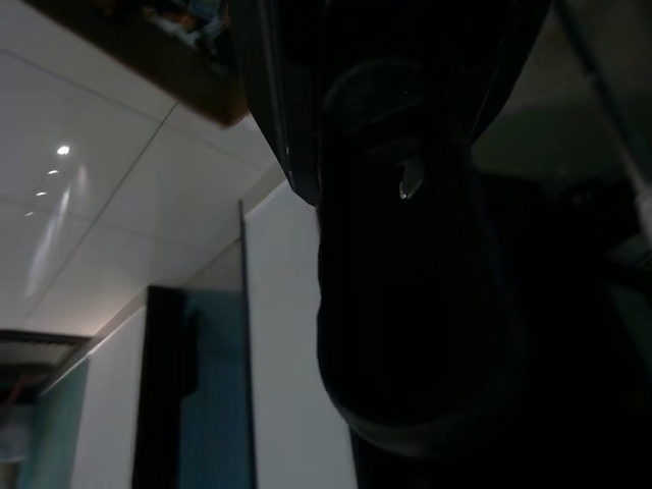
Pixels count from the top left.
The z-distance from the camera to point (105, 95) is 93.8 cm.
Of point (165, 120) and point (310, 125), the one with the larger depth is point (165, 120).
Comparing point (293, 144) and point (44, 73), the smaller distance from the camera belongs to point (293, 144).
